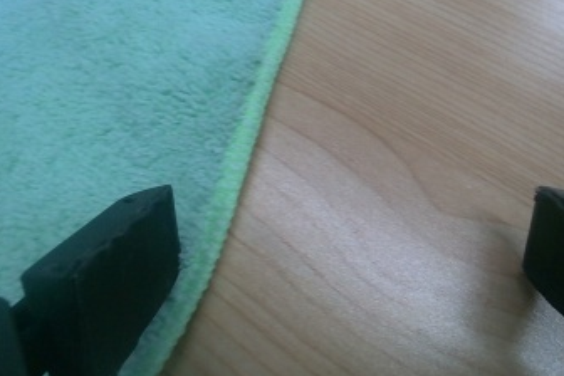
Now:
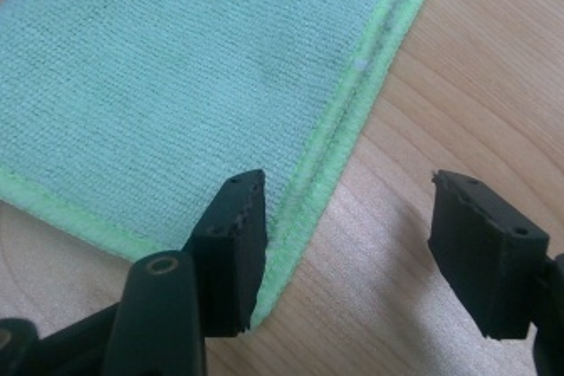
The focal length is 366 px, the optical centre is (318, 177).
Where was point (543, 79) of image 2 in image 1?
[360, 50]
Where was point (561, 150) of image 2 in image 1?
[383, 119]
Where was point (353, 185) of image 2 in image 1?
hidden
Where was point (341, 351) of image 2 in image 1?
out of view
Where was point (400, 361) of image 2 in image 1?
out of view
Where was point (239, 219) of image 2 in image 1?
on the gripper
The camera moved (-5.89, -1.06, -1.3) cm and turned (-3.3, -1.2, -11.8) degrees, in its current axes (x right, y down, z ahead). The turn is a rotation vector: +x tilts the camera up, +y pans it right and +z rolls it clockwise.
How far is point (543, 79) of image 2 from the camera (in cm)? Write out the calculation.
In image 1: (360, 50)
Lens distortion: small
Without the rotation = (360, 50) rotated by (3.3, 1.2, 11.8) degrees = (397, 38)
Parallax in x = 397 - 543 = -146 px
Pixels from centre = 397 - 318 = 79 px
Depth = (focal length · move right - pixels from centre · move ahead) / parallax = (366 · (-5.89) - 79 · (-1.3)) / (-146) = (-2155.74 - (-102.7)) / (-146) = -2053.04 / (-146) = 14.1 cm
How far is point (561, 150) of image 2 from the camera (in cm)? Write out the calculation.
In image 1: (383, 119)
Lens distortion: small
Without the rotation = (383, 119) rotated by (3.3, 1.2, 11.8) degrees = (404, 113)
Parallax in x = 404 - 561 = -157 px
Pixels from centre = 404 - 318 = 86 px
Depth = (focal length · move right - pixels from centre · move ahead) / parallax = (366 · (-5.89) - 86 · (-1.3)) / (-157) = (-2155.74 - (-111.8)) / (-157) = -2043.94 / (-157) = 13.0 cm
